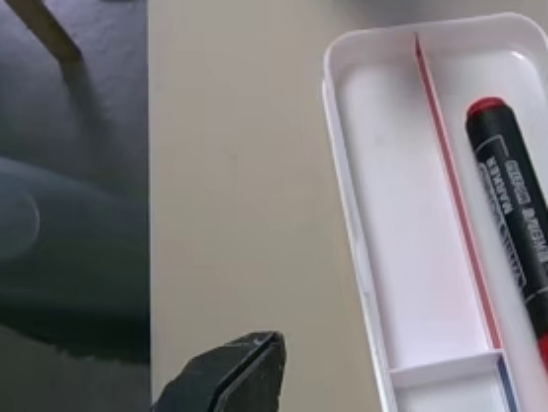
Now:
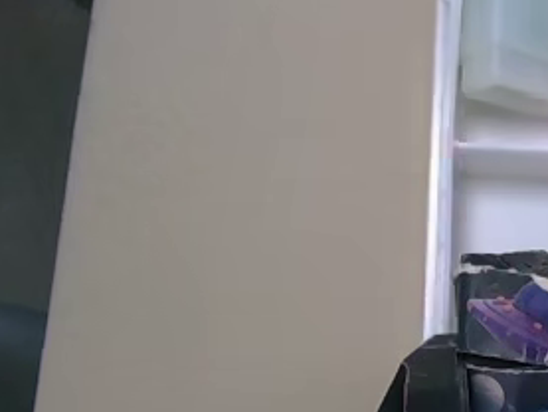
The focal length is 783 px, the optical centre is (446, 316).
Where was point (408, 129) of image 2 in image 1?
[360, 370]
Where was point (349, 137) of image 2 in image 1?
[325, 384]
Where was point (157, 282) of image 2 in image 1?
out of view
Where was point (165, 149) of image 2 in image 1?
out of view
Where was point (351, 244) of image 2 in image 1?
out of view
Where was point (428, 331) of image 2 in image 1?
out of view
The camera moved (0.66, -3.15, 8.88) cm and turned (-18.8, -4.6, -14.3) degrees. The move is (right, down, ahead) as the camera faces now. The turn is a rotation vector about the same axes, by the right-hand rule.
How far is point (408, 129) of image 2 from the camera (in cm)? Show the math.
Match in image 1: (360, 370)
Lens distortion: small
With the camera's turn undone = (360, 370) rotated by (18.8, 4.6, 14.3) degrees = (443, 95)
Parallax in x = 443 - 408 = 35 px
Pixels from centre = 443 - 446 = -3 px
Depth = (focal length · move right - pixels from centre · move ahead) / parallax = (783 · 0.66 - (-3) · 8.88) / 35 = (516.78 - (-26.64)) / 35 = 543.42 / 35 = 15.5 cm
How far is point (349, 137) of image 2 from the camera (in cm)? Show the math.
Match in image 1: (325, 384)
Lens distortion: small
With the camera's turn undone = (325, 384) rotated by (18.8, 4.6, 14.3) degrees = (405, 101)
Parallax in x = 405 - 349 = 56 px
Pixels from centre = 405 - 446 = -41 px
Depth = (focal length · move right - pixels from centre · move ahead) / parallax = (783 · 0.66 - (-41) · 8.88) / 56 = (516.78 - (-364.08)) / 56 = 880.86 / 56 = 15.7 cm
